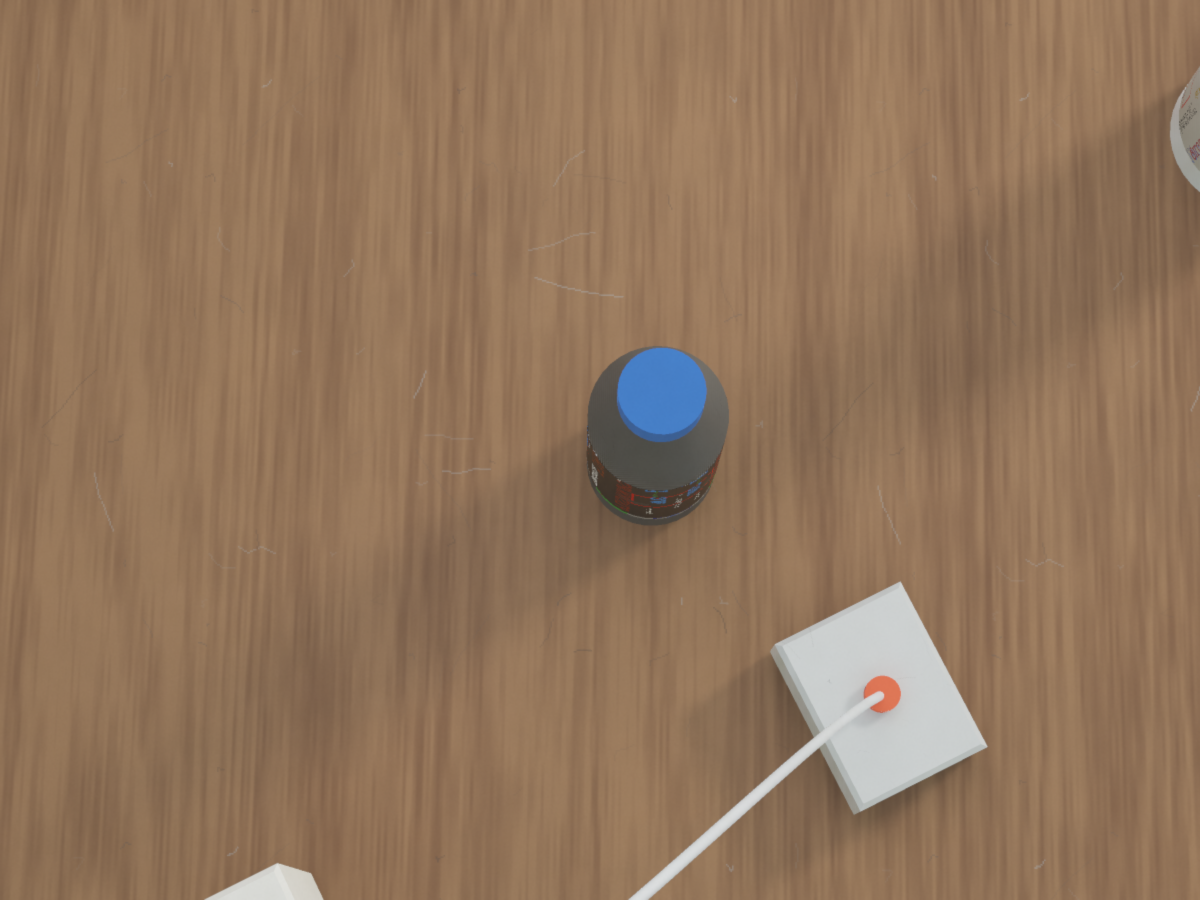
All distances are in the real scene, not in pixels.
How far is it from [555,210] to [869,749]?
24.5 centimetres

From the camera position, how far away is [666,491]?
883mm

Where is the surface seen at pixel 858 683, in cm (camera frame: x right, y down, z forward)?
(9.5, 8.6, 91.5)

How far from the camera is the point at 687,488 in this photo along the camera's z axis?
89.0cm

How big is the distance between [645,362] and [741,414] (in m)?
0.130

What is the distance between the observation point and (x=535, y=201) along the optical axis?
979 millimetres

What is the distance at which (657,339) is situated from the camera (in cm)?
96.8

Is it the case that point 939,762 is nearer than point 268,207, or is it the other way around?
point 939,762

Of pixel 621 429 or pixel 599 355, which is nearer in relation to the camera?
pixel 621 429

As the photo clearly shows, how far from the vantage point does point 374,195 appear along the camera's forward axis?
978 mm

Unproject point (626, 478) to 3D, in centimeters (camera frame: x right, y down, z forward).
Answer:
(0.9, 1.0, 87.3)

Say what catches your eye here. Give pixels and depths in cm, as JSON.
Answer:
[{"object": "bottle", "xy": [655, 434], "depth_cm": 83.5}]

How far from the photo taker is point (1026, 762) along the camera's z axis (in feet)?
3.072

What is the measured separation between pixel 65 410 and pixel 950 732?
0.360 meters

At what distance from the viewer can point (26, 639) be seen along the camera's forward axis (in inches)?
37.09

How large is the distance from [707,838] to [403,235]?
352mm

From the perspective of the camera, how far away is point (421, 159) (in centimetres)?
98.2

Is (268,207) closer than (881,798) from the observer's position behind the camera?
No
